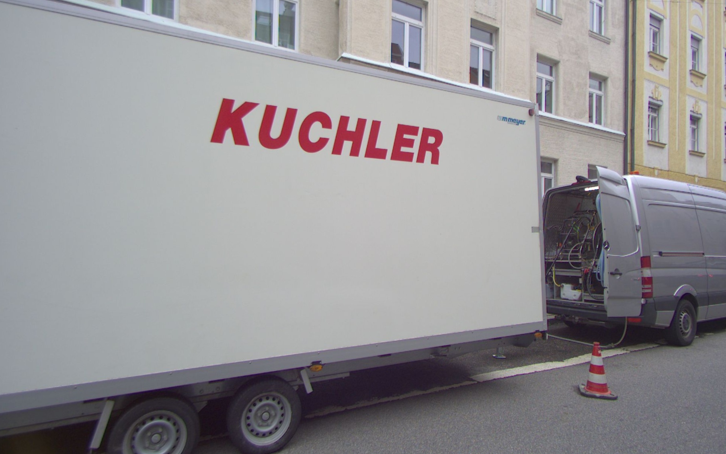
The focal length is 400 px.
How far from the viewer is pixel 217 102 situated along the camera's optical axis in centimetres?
277

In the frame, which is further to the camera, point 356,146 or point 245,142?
point 356,146

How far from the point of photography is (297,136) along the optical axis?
9.90 ft

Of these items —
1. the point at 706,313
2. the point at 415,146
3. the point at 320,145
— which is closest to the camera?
the point at 320,145

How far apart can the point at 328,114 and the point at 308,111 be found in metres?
0.17

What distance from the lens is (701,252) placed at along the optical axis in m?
6.44

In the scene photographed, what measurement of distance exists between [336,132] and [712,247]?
7360mm

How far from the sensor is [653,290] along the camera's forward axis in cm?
569

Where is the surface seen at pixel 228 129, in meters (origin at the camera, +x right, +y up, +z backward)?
(-0.95, 0.66, -2.81)

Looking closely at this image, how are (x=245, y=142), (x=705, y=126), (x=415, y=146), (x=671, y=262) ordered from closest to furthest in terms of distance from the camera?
(x=245, y=142)
(x=415, y=146)
(x=671, y=262)
(x=705, y=126)

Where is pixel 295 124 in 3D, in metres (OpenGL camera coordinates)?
(-0.51, 0.74, -3.01)

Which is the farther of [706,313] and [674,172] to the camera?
[674,172]

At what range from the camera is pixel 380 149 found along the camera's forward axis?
3.34 meters

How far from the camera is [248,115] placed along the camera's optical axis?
113 inches

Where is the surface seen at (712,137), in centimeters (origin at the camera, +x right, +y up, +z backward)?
(1828, 449, -2034)

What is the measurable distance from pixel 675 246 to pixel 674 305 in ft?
2.92

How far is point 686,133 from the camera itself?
19.5m

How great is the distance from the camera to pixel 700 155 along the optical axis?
19.8m

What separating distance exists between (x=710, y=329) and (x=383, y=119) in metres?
7.30

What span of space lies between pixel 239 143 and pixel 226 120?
0.17 m

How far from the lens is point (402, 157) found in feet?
11.2

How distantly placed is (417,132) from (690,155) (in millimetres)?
22380

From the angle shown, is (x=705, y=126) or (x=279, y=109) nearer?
(x=279, y=109)
